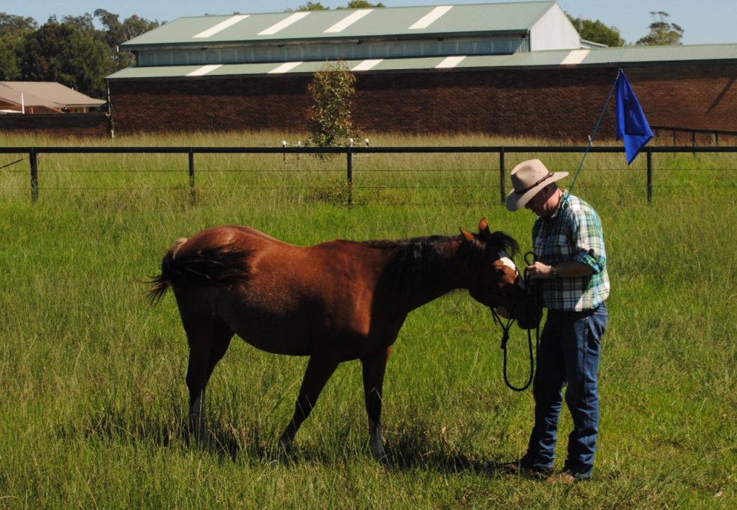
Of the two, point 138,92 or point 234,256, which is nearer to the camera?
point 234,256

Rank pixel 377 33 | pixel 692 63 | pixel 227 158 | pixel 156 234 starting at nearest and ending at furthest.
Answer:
pixel 156 234, pixel 227 158, pixel 692 63, pixel 377 33

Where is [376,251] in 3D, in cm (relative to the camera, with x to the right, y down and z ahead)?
(5, -2, 552)

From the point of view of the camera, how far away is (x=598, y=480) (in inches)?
209

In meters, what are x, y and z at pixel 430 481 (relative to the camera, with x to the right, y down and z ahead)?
(0.36, 1.29, 5.14)

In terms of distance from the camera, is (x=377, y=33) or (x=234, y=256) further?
(x=377, y=33)

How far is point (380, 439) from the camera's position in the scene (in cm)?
559

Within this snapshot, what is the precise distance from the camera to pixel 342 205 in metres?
15.6

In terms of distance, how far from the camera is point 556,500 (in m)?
4.86

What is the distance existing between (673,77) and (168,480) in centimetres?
3686

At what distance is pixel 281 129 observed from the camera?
42844mm

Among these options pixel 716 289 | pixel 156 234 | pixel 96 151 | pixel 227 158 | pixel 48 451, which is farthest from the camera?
pixel 227 158

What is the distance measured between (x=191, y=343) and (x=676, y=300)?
5.52 metres

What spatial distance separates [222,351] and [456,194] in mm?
10465

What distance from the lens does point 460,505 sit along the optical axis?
5016 millimetres

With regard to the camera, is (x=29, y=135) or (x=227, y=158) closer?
(x=227, y=158)

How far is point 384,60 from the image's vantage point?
142 ft

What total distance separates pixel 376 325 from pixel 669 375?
3046 millimetres

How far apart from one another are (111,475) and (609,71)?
35.9 m

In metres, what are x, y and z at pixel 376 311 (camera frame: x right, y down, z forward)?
(0.04, 0.33, 5.32)

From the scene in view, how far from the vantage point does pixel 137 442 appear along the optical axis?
17.1 ft

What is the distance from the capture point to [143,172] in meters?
19.4

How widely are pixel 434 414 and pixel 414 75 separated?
35727 mm
